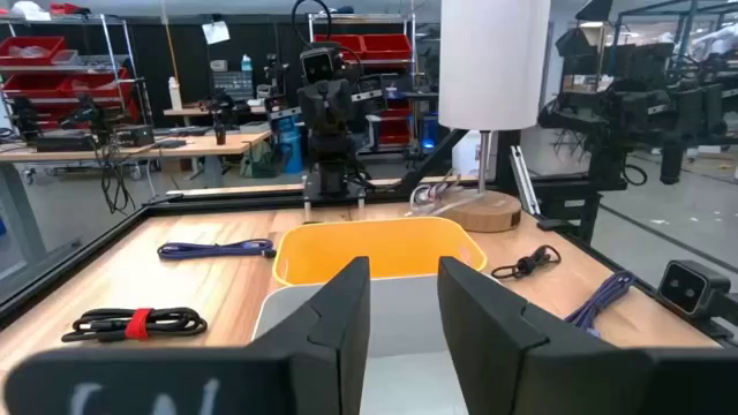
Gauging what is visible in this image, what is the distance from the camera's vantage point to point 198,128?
2375 mm

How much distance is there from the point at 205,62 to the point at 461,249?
4.889 metres

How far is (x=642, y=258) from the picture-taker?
2265mm

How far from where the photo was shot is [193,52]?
4396mm

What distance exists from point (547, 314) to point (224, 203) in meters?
0.770

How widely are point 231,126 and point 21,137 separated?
1.125m

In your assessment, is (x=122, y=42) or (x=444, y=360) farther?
(x=122, y=42)

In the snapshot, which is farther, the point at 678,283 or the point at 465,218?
the point at 465,218

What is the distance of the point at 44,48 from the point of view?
4.024m

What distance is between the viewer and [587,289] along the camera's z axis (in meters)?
0.454

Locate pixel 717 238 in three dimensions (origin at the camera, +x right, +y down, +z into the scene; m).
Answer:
(2.372, 0.186, 2.534)

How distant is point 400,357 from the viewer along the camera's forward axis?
13.57 inches

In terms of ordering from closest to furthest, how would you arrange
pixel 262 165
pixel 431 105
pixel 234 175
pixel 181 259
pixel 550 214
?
pixel 181 259 → pixel 550 214 → pixel 262 165 → pixel 234 175 → pixel 431 105

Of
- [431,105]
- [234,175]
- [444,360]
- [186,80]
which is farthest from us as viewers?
[186,80]

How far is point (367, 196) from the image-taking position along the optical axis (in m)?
0.779

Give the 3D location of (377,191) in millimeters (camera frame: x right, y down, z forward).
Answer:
(11, -40, 784)

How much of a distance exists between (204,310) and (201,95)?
15.591ft

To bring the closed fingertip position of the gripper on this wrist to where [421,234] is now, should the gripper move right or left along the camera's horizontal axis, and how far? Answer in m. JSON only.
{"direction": "right", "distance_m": 0.051}

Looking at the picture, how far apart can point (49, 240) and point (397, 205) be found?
3.185 meters

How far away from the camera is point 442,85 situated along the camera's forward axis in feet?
1.983

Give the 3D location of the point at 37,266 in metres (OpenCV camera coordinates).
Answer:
(-2.172, 0.363, 2.396)

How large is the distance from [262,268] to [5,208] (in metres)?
2.755

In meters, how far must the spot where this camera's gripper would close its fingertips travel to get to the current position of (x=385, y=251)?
0.356

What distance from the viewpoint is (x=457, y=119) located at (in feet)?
1.925

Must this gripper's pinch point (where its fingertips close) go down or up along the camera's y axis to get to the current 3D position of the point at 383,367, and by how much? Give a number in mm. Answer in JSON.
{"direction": "down", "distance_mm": 122}

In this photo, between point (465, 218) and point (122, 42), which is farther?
point (122, 42)

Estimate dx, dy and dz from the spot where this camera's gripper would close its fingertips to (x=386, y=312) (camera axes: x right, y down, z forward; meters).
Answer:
(0.003, 0.071, 0.219)
